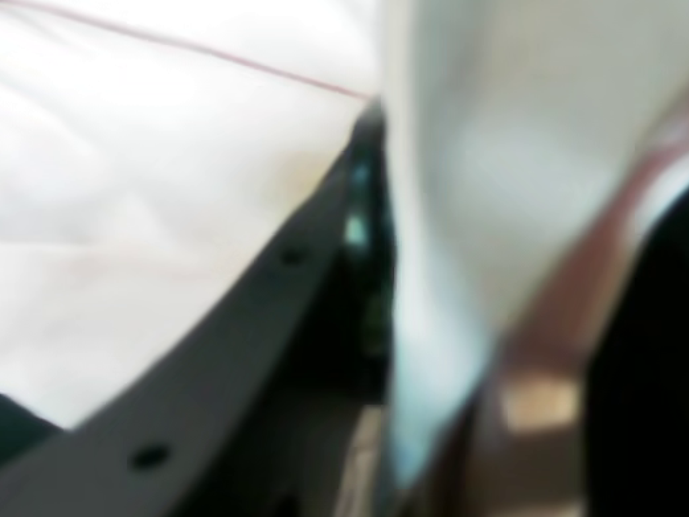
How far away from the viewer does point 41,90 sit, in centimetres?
14.7 centimetres

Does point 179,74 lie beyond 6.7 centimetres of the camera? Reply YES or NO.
YES

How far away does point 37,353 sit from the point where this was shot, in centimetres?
17.5 centimetres

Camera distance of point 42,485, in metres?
0.062 metres

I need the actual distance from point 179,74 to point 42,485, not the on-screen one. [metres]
0.090 metres

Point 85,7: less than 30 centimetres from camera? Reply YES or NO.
YES

